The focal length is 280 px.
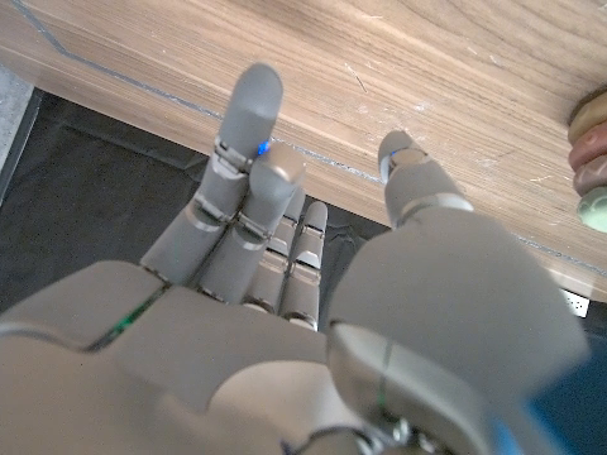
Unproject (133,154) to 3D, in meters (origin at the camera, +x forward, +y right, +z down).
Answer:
(0.617, -0.388, -0.152)

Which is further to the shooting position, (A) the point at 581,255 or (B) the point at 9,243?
(B) the point at 9,243

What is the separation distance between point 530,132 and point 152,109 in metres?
0.514

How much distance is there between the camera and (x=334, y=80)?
0.860ft

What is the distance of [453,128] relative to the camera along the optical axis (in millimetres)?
277

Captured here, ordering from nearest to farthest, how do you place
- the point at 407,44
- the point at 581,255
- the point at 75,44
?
the point at 407,44
the point at 75,44
the point at 581,255

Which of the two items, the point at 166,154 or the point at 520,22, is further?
the point at 166,154

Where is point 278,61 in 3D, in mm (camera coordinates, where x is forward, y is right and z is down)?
(261, -24, -139)

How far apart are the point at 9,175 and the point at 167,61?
56.2 cm

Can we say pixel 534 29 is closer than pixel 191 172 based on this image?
Yes

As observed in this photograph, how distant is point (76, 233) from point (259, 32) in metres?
0.610

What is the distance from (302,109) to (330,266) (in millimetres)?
436

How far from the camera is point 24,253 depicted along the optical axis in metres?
0.571

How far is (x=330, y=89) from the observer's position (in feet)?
0.906

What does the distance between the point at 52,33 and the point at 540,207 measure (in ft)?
2.096

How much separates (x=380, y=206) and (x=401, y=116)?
0.320 m

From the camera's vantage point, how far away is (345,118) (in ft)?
1.033

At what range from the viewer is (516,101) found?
225mm

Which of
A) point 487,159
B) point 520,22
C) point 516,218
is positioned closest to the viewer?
point 520,22

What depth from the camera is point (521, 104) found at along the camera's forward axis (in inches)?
8.91

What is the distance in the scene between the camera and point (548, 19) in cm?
16.5

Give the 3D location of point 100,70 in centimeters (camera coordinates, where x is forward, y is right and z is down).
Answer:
(38.7, -29.1, -20.8)

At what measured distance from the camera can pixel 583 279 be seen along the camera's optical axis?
62.5cm
